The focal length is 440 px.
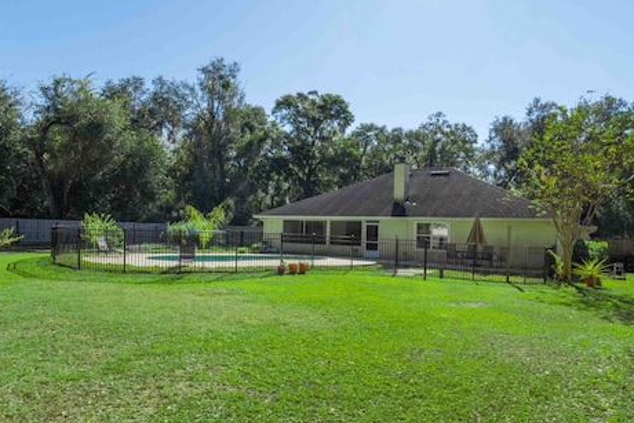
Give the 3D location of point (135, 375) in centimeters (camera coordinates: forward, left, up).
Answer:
(435, 182, -165)

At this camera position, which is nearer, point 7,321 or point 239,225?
point 7,321

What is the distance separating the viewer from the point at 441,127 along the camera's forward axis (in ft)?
141

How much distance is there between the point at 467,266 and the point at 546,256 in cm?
413

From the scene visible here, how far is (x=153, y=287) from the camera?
10884 mm

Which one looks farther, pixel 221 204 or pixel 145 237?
pixel 221 204

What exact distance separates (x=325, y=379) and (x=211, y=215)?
27.5 metres

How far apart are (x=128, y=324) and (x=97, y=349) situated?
1.36 meters

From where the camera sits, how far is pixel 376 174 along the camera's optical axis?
44420mm

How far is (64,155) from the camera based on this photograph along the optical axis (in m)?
31.0

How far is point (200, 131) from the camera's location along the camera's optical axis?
41766 mm

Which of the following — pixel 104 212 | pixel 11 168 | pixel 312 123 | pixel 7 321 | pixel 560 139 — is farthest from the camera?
pixel 312 123

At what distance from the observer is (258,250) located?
25085 mm

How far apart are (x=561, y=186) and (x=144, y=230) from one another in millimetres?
25350

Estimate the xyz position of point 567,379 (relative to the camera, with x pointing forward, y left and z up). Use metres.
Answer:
(4.60, -2.64, -1.78)

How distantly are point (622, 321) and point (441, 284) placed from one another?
4894 millimetres

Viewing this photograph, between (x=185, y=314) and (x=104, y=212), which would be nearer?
(x=185, y=314)

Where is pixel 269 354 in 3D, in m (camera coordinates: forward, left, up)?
(5.18, 0.57, -1.71)

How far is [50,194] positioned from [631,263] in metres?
35.2

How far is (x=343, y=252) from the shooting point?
23.3 metres

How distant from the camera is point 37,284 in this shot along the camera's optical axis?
10.5m

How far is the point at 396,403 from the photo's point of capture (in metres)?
3.82

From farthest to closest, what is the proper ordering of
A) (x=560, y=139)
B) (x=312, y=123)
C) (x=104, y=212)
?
1. (x=312, y=123)
2. (x=104, y=212)
3. (x=560, y=139)
